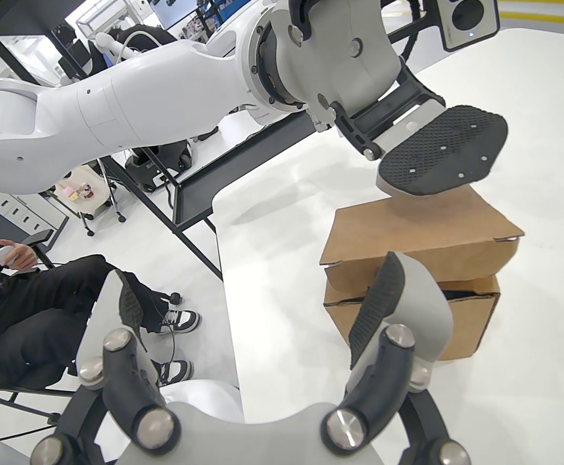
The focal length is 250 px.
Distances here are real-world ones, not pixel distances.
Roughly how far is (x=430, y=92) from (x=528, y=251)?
15.7cm

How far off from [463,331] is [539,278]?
94mm

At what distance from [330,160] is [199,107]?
0.20m

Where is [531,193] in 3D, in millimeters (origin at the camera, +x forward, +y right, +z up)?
(229, 223, 35)

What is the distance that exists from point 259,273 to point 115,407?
0.23 m

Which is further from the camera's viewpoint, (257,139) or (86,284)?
(257,139)

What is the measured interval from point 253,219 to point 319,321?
173 millimetres

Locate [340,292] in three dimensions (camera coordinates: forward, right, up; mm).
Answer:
(145, 32, -35)

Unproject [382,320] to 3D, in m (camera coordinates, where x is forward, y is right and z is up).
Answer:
(0.082, 0.032, -0.028)

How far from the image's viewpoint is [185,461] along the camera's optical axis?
50mm

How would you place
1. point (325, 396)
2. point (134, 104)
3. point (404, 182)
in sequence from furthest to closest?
point (134, 104), point (325, 396), point (404, 182)

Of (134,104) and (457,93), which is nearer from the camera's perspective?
(134,104)

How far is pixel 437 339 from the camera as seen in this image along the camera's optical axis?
7.7 centimetres

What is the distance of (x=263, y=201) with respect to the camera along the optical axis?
0.37 m

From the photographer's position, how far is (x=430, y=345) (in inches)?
3.03

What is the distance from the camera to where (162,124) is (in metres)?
0.24

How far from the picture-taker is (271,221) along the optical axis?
33.8cm

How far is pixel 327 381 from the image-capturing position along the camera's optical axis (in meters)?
0.20

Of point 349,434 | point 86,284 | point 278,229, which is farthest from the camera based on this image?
point 86,284

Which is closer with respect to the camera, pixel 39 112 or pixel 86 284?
pixel 39 112

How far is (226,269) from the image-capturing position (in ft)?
1.03

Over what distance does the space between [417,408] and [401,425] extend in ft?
0.40

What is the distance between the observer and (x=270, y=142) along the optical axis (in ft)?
2.88
